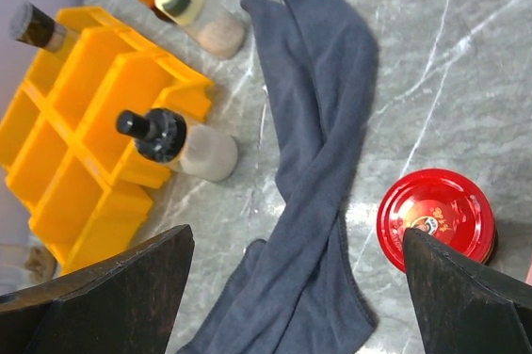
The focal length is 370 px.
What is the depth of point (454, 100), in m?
0.356
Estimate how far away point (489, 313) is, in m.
0.076
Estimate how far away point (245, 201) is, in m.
0.452
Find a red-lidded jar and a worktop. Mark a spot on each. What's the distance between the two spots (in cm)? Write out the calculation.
Red-lidded jar: pixel (435, 216), depth ≈ 21.2 cm
Worktop: pixel (490, 79), depth ≈ 34.4 cm
Offset in the image plane ≈ 15.3 cm
Depth offset = 34.4 − 21.2 = 13.2 cm
Total distance = √(offset in the image plane² + depth offset²) = √(15.3² + 13.2²) = 20.2 cm
